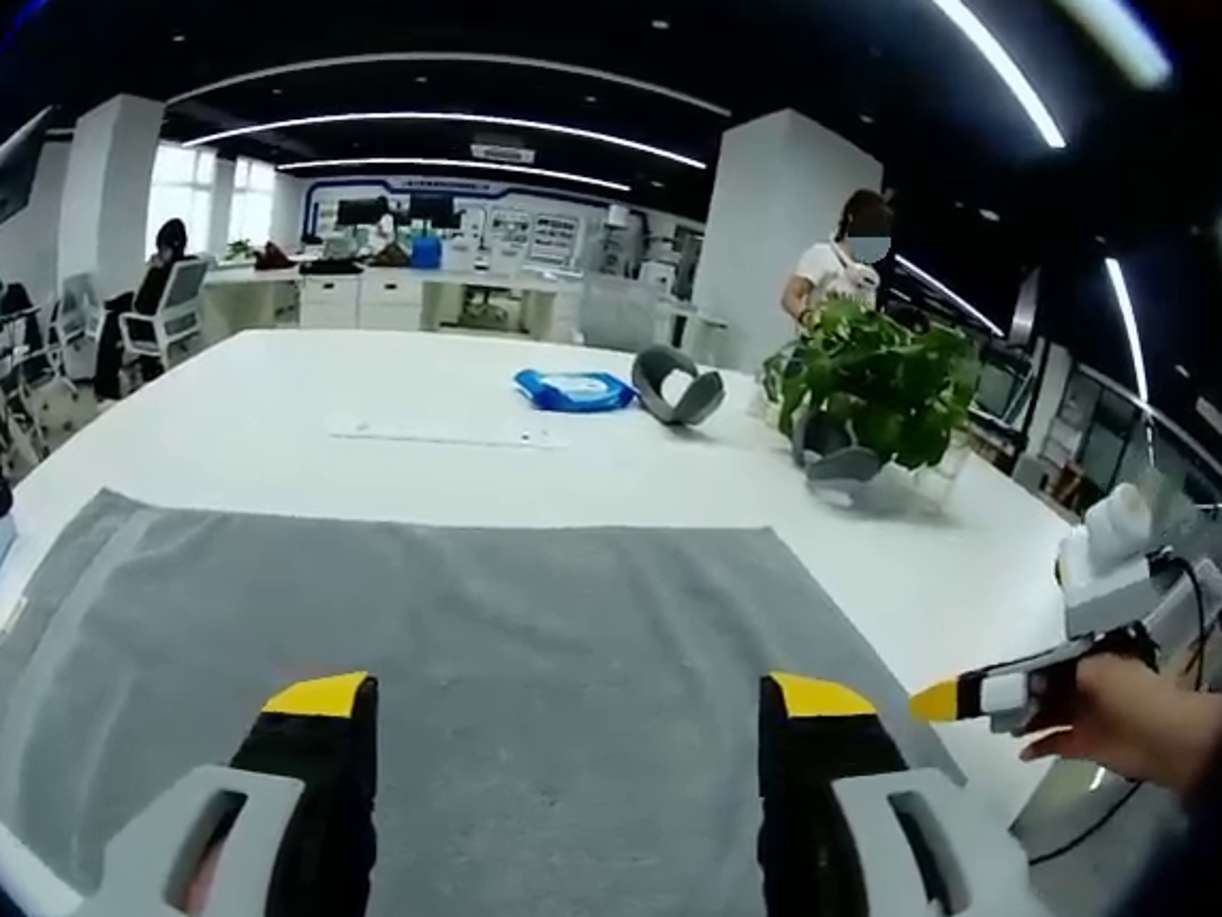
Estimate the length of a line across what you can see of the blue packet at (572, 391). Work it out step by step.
Physical span ≈ 18.5 cm
Edge pixels: (521, 390), (635, 393)
Apparent span = √((635 − 521)² + (393 − 390)²) = 114 px
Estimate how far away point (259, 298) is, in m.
2.811
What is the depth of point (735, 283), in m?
3.299
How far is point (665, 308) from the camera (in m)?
2.863
